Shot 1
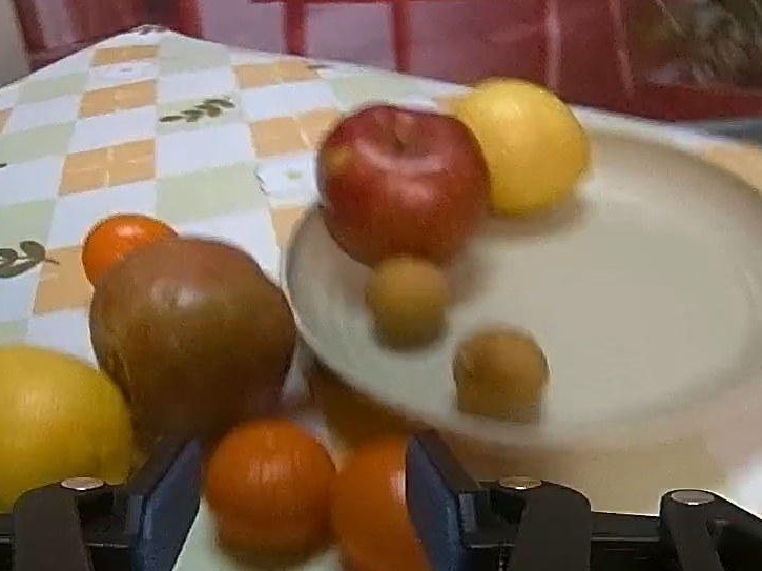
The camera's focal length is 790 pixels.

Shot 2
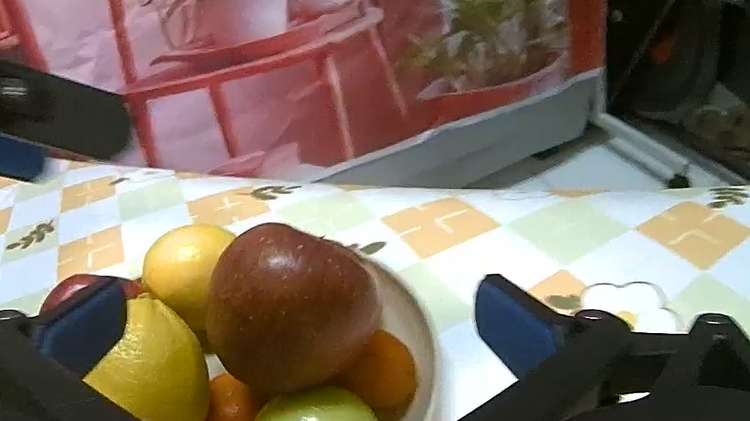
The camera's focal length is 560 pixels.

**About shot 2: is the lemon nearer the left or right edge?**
Left

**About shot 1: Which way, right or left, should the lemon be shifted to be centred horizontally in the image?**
Left

